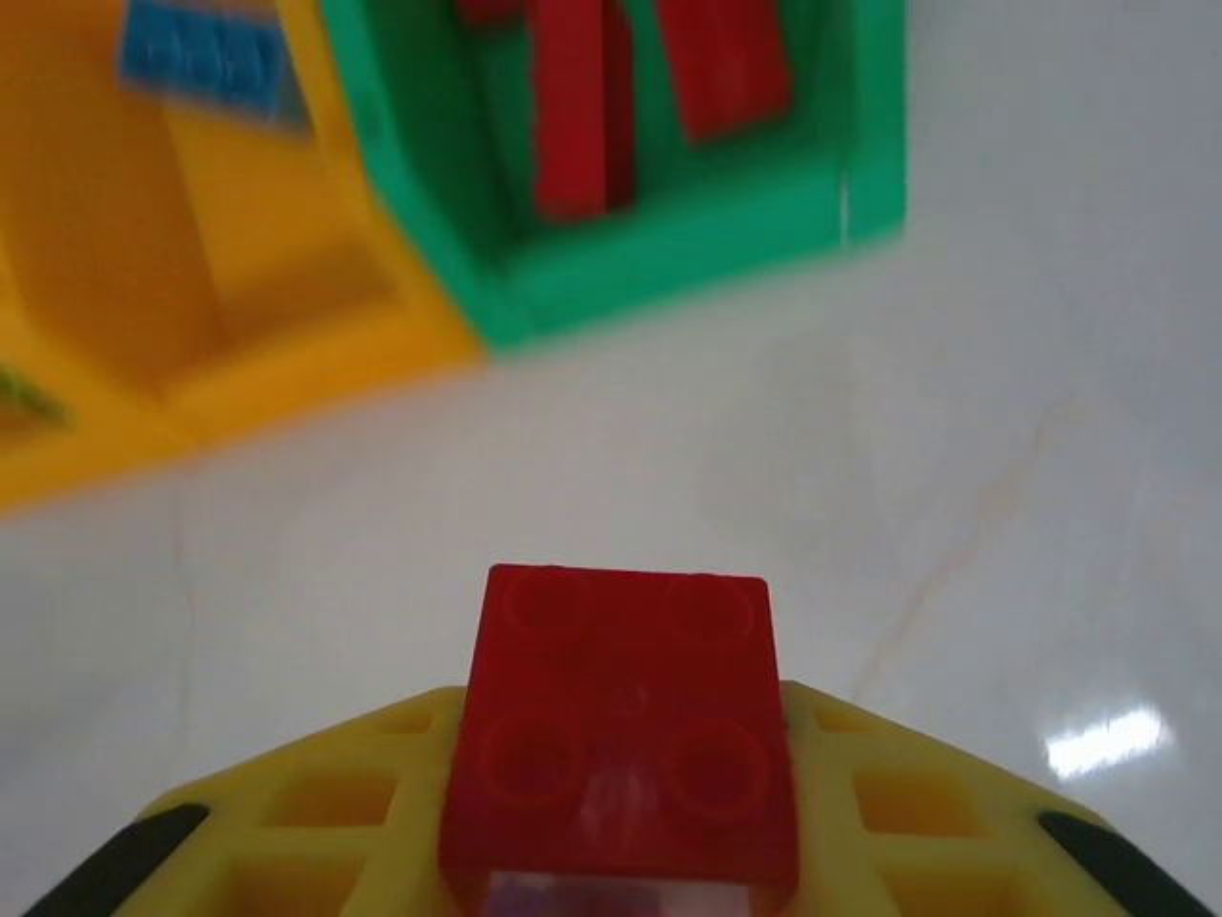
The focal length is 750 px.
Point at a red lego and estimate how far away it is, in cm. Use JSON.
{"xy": [621, 749], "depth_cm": 6.4}
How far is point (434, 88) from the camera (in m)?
0.203
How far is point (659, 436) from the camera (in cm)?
24.8
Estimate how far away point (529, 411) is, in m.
0.258
